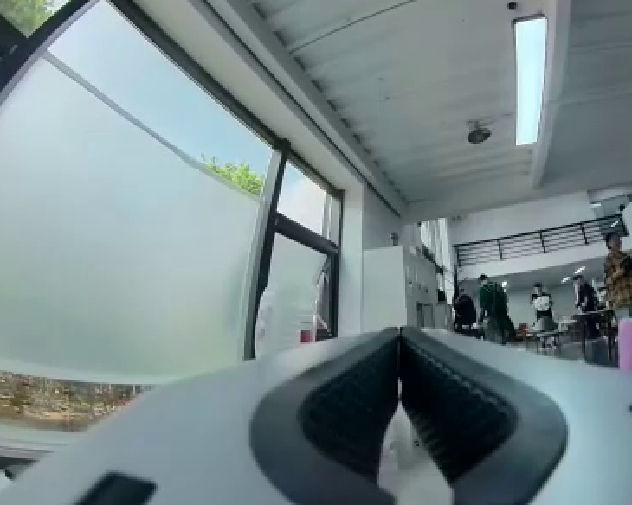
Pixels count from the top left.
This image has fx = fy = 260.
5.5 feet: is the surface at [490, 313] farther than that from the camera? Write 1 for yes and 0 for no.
1
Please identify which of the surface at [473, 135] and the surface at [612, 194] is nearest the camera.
surface at [473, 135]
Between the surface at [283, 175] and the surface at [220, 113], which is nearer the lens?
surface at [220, 113]
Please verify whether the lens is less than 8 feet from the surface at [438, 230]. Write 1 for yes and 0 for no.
0
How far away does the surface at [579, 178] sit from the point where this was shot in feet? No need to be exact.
7
